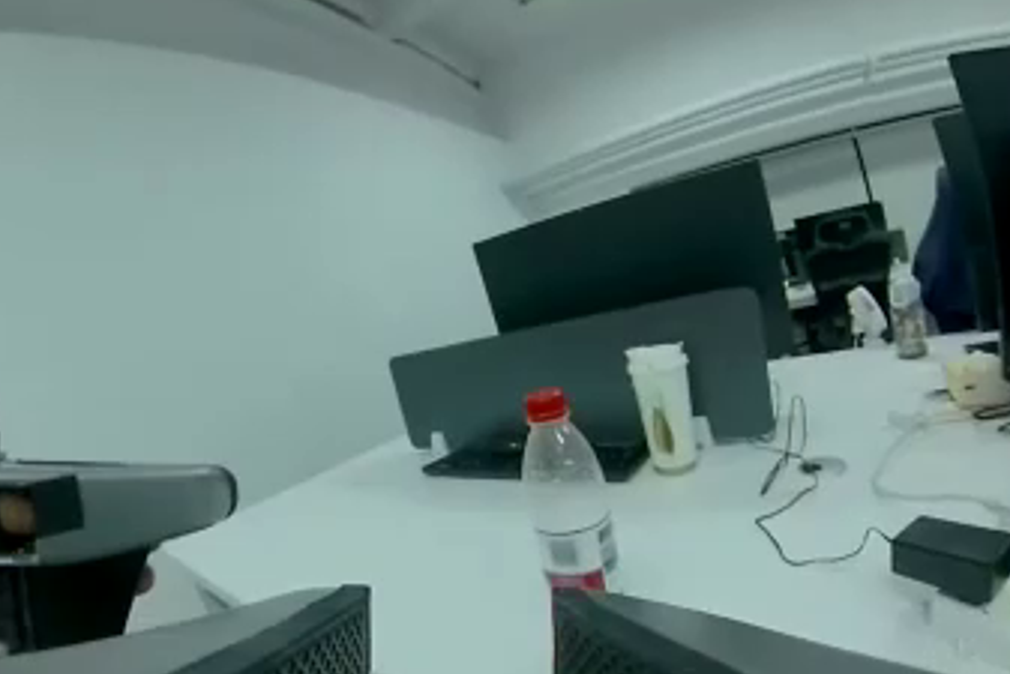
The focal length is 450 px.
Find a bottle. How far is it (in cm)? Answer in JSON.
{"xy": [564, 486], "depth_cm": 32.0}
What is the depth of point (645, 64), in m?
2.726
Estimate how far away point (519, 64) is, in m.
3.242
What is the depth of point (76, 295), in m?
1.169
